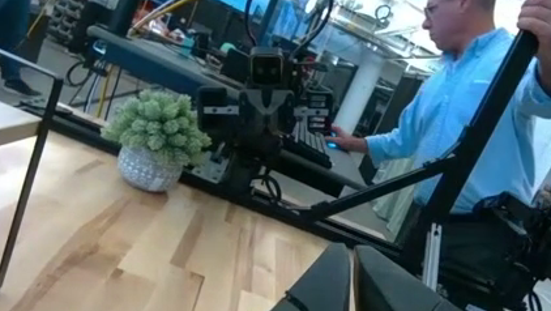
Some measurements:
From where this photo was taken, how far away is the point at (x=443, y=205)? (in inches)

Close to 28.4 in.

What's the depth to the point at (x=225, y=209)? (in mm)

I'd estimate 690 mm.

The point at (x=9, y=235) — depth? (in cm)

33.2 cm or so.

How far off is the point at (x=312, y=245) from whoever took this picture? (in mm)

692 mm.

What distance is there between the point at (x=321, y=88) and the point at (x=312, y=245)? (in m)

roughly 0.256 m

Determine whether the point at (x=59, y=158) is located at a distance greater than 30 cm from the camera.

yep

